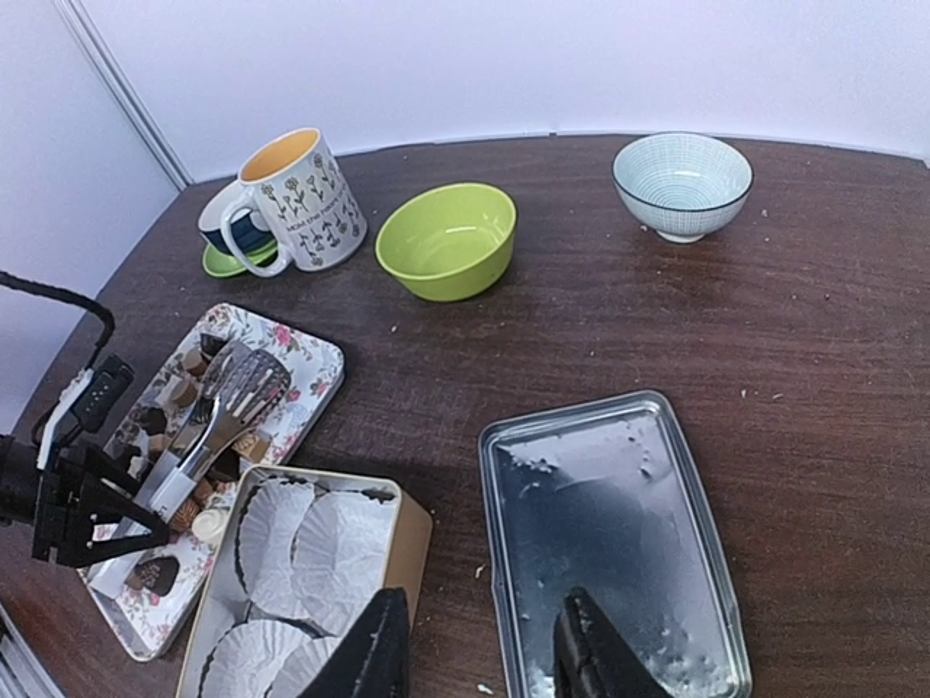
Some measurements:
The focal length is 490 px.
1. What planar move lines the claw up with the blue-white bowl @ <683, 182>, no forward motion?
0.175 m to the right / 0.063 m up
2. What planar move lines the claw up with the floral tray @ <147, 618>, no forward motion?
0.250 m to the left / 0.216 m down
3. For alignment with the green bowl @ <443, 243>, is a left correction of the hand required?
yes
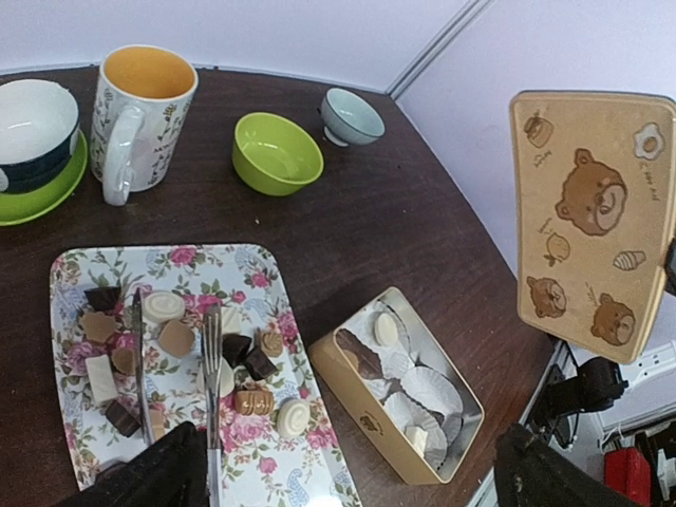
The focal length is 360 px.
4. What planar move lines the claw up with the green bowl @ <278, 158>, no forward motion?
0.093 m to the left / 0.029 m up
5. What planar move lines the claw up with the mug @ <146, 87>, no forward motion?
0.194 m to the left / 0.127 m up
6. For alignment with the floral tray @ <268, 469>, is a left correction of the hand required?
yes
